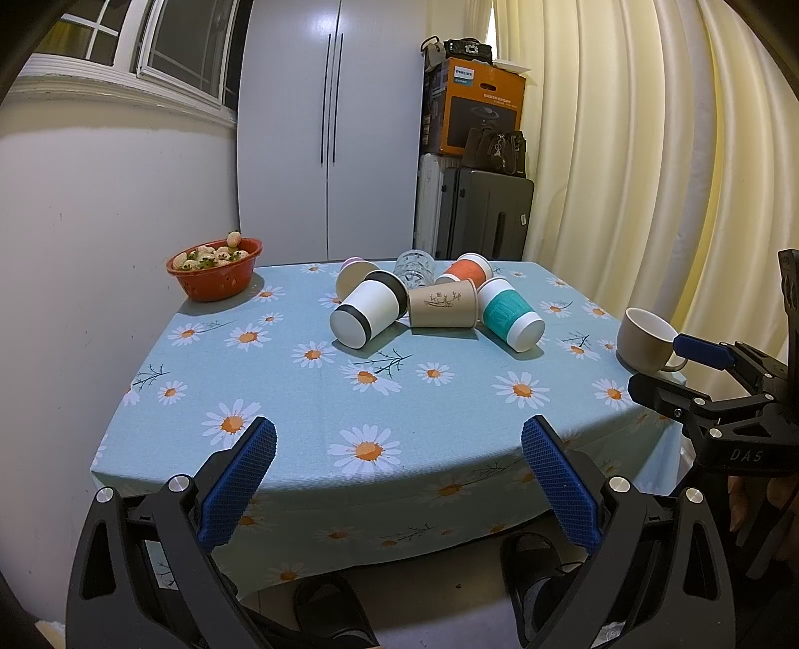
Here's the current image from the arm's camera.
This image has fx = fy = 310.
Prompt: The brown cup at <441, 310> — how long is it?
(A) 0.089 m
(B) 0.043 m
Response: A

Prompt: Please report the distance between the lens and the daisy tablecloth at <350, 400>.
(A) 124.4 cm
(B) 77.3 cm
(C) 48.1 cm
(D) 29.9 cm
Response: D

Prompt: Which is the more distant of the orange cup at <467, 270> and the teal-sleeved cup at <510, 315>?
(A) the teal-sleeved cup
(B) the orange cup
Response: B

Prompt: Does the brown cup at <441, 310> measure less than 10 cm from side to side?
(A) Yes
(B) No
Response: A

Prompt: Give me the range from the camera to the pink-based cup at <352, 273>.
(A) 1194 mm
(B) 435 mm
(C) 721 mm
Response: B

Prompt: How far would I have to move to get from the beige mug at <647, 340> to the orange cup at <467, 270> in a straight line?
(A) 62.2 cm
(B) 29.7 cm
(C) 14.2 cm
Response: B

